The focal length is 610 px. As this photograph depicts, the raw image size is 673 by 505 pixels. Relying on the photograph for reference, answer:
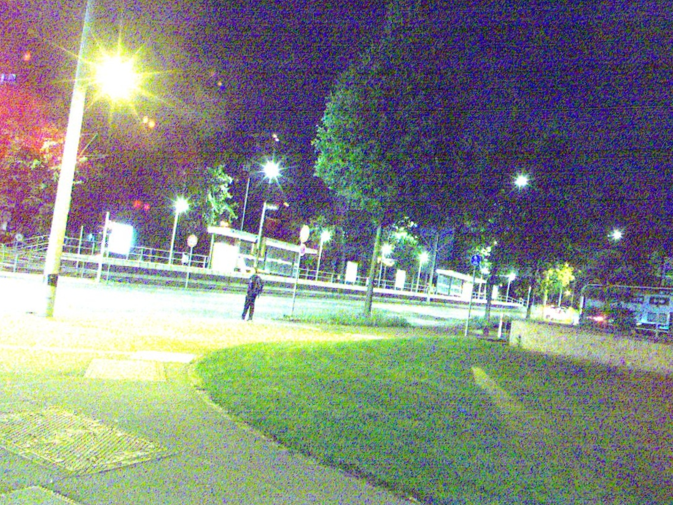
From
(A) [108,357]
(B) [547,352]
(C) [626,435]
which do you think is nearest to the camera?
(C) [626,435]

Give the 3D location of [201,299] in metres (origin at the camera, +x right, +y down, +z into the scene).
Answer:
(-6.15, 2.08, 27.78)

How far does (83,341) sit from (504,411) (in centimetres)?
727

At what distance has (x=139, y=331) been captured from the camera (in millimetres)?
12507

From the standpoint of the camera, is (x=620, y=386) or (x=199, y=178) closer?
(x=620, y=386)

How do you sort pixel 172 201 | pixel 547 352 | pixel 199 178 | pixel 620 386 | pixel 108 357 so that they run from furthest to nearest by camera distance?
1. pixel 199 178
2. pixel 172 201
3. pixel 108 357
4. pixel 547 352
5. pixel 620 386

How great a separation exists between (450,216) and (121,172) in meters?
55.6

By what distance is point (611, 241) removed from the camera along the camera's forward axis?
2765 inches

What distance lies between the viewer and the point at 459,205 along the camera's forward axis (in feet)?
81.5

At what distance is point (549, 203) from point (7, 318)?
30052 millimetres

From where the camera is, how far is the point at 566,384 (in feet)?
20.9

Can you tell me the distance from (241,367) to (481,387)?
11.6ft

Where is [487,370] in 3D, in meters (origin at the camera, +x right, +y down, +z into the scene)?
(1.76, 1.32, 6.95)

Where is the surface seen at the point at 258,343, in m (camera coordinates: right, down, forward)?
(-1.51, 1.72, 11.82)

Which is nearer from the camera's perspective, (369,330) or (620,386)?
(620,386)

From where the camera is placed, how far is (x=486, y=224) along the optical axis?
1412 inches

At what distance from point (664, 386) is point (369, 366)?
132 inches

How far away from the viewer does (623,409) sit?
577 centimetres

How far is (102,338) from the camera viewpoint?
35.5ft

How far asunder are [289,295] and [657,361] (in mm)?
35617

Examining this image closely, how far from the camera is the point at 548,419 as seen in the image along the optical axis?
18.3 feet

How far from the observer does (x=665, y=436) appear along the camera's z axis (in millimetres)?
5198

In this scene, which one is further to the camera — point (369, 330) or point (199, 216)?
point (199, 216)
